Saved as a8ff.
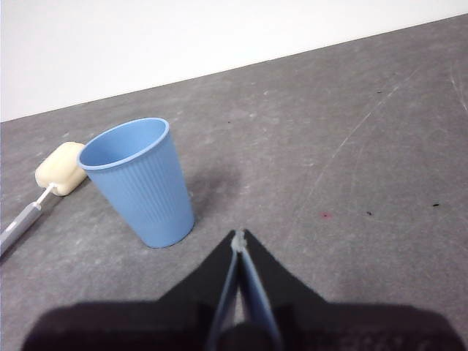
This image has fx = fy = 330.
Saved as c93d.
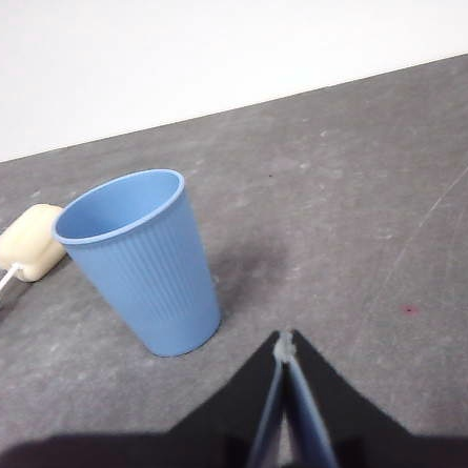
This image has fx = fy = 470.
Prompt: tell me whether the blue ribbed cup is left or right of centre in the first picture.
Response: Left.

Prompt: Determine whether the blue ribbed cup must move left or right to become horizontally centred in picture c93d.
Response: Right.

